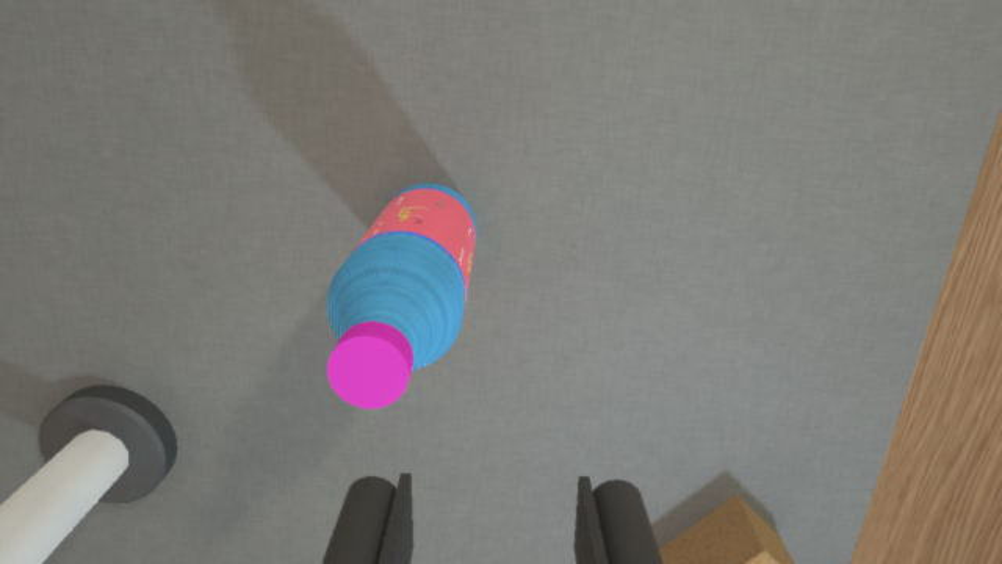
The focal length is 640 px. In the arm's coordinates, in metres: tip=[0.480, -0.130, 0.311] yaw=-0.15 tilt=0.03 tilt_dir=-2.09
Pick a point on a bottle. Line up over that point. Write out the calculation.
Bottle: at (400, 295)
Going straight down, the gripper lands at: (504, 191)
Error right in the image ≈ -0.041 m
Error up in the image ≈ -0.008 m
Image right, in the arm's axes = (cos(yaw), sin(yaw)) = (cos(-0.15), sin(-0.15)) = (0.989, -0.149)
Image up, in the arm's axes = (-sin(yaw), cos(yaw)) = (0.149, 0.989)
Move = error right × image right + error up × image up = -0.041 × (0.989, -0.149) + (-0.008) × (0.149, 0.989) = (-0.042, -0.002) m
Goal = tip + move = (0.480, -0.130) + (-0.042, -0.002) = (0.438, -0.132) m
Length of the move = √((-0.042)² + (-0.002)²) = 0.042 m
Lined up before moving (within 0.02 m)? 0.042 ≥ 0.02, so no
